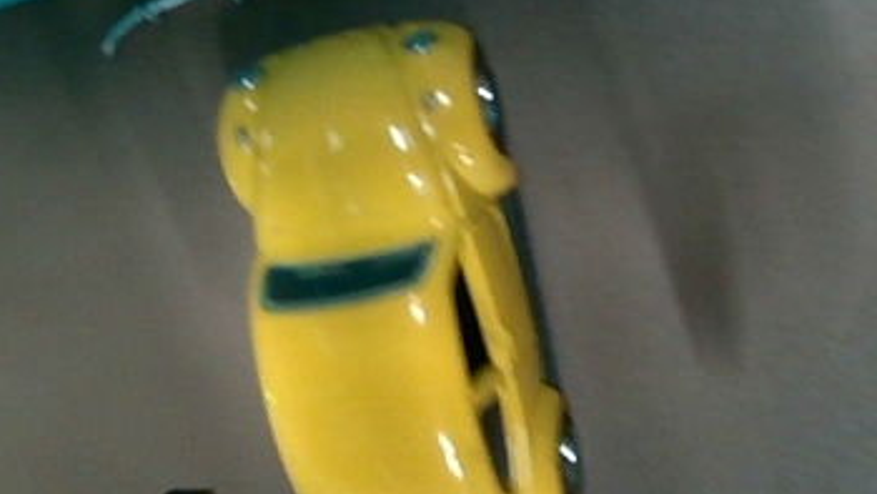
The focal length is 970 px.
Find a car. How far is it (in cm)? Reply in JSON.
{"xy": [399, 302], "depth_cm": 15.3}
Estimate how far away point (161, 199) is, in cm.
19.8
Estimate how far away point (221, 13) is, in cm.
19.0
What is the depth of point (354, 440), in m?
0.155
